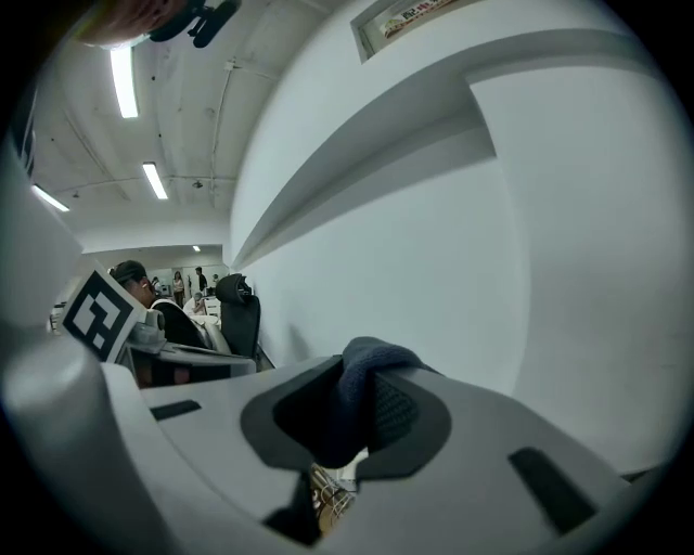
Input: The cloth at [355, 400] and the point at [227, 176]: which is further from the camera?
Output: The point at [227, 176]
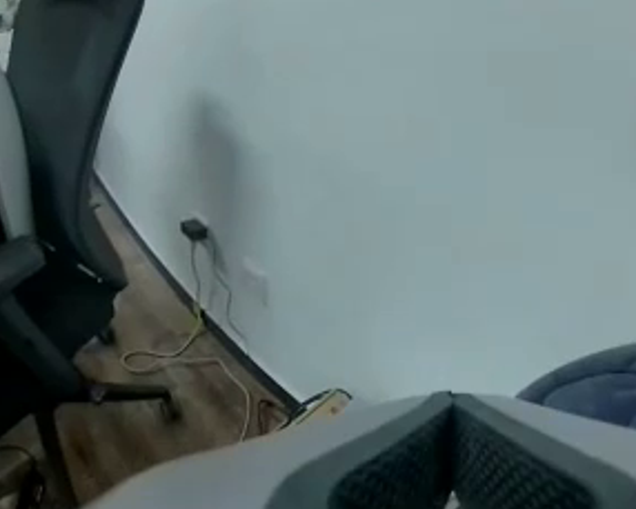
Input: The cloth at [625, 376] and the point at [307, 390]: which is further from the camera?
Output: The point at [307, 390]
